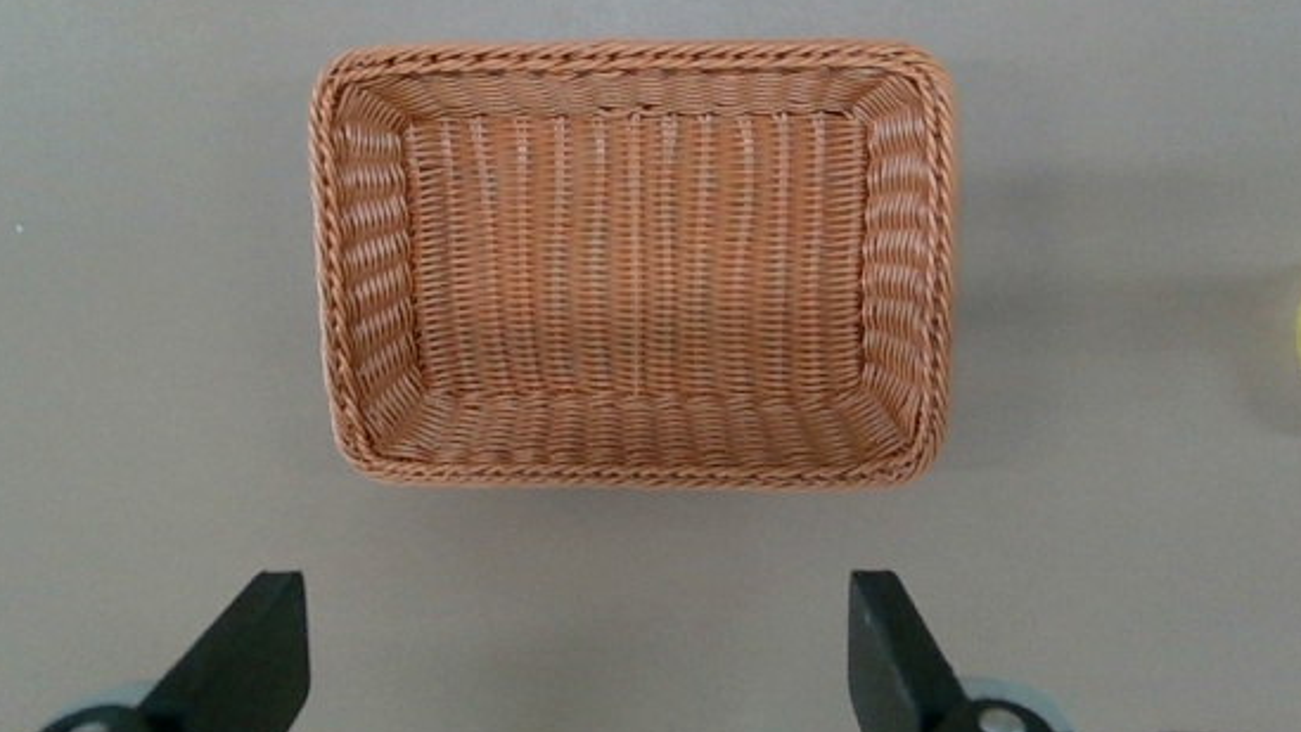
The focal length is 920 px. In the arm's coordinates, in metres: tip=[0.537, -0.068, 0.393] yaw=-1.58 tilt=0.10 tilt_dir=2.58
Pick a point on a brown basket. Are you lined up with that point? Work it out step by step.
Brown basket: at (648, 264)
Where the gripper would land: (655, 232)
Gap right in the picture ≈ -0.006 m
Gap up in the picture ≈ -0.020 m
Picture right, in the arm's axes = (cos(yaw), sin(yaw)) = (cos(-1.58), sin(-1.58)) = (-0.009, -1.000)
Picture up, in the arm's axes = (-sin(yaw), cos(yaw)) = (1.000, -0.009)
Move = gap right · picture right + gap up · picture up = -0.006 · (-0.009, -1.000) + (-0.020) · (1.000, -0.009) = (-0.020, 0.006) m
Goal = tip + move = (0.537, -0.068) + (-0.020, 0.006) = (0.517, -0.062) m
Distance to move = √((-0.020)² + 0.006²) = 0.021 m
Lined up (within 0.02 m)? 0.021 ≥ 0.02, so no
